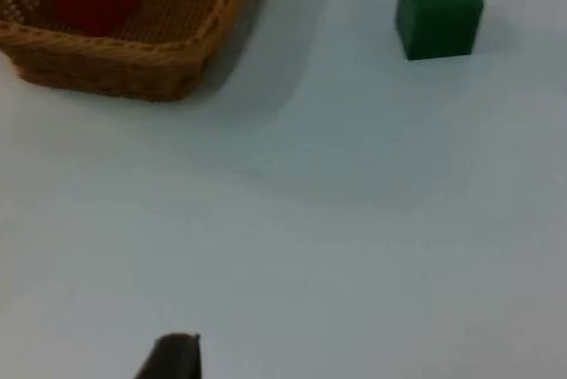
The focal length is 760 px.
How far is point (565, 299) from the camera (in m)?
0.44
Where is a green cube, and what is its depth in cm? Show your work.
Location: (440, 5)
Edges: (396, 15), (482, 7)
Apparent size = √((482 − 396)² + (15 − 7)²) = 86 px
Real size ≈ 6.6 cm
Distance from the camera = focal length × real size / apparent size = 760 × 6.6 / 86 = 58.3 cm
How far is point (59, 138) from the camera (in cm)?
54.2
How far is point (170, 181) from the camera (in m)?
0.51
